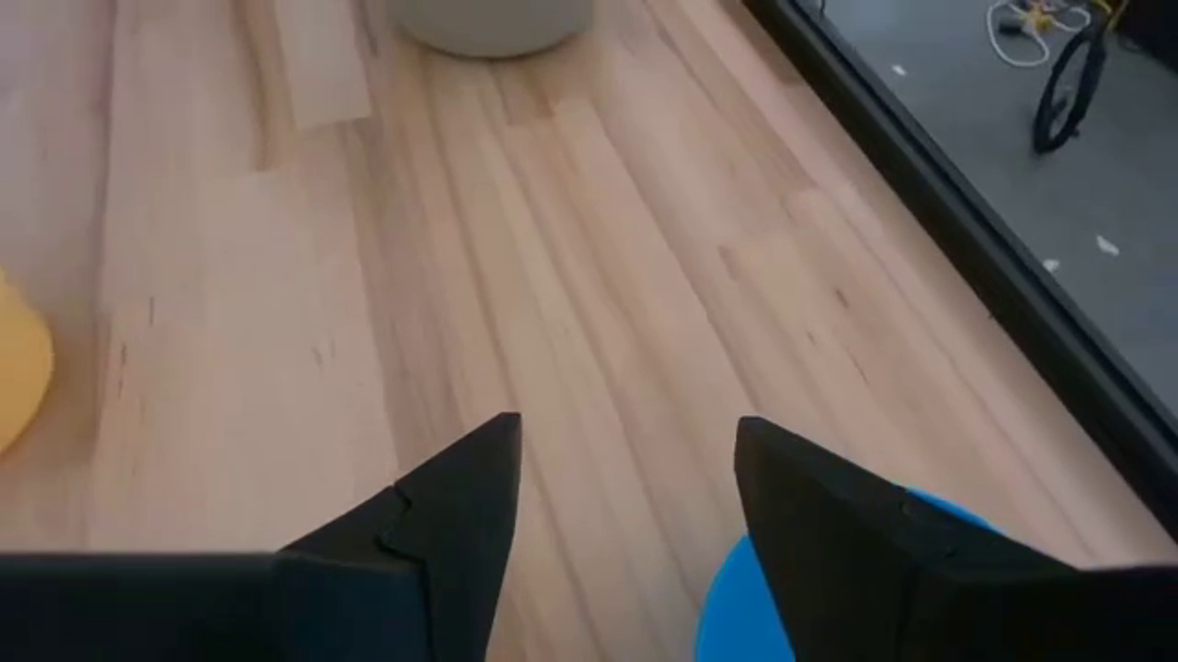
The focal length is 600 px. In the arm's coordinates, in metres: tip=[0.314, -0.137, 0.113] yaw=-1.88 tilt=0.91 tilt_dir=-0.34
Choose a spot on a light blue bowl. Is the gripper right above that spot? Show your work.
Light blue bowl: pixel (740, 613)
Spot straight below the gripper: (601, 571)
Offset right in the picture ≈ 0.044 m
Offset up in the picture ≈ -0.017 m
Picture right, in the arm's axes = (cos(yaw), sin(yaw)) = (cos(-1.88), sin(-1.88)) = (-0.304, -0.953)
Picture up, in the arm's axes = (-sin(yaw), cos(yaw)) = (0.953, -0.304)
Move = offset right × picture right + offset up × picture up = 0.044 × (-0.304, -0.953) + (-0.017) × (0.953, -0.304) = (-0.030, -0.037) m
Goal = tip + move = (0.314, -0.137) + (-0.030, -0.037) = (0.284, -0.174) m
Length of the move = √((-0.030)² + (-0.037)²) = 0.048 m
Lined up (within 0.02 m)? 0.048 ≥ 0.02, so no
